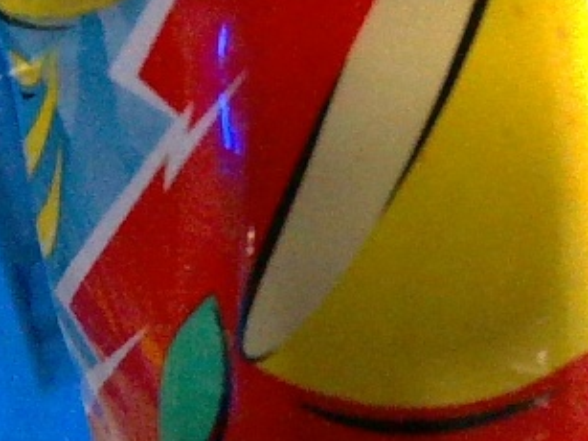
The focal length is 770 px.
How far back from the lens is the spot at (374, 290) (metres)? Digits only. 0.062
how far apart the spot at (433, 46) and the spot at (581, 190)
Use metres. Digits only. 0.017
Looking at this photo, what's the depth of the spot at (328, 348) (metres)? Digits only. 0.063
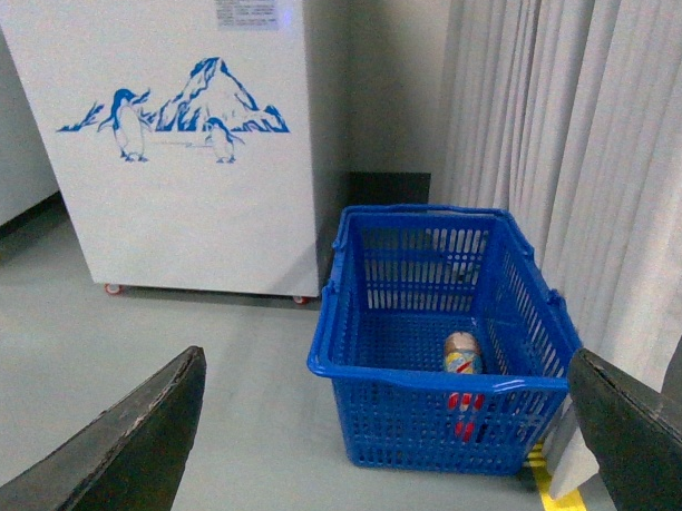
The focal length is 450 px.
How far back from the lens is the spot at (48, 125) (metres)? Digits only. 0.768
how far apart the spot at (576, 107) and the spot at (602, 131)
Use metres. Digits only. 0.052
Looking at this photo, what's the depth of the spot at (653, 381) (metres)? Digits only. 0.464
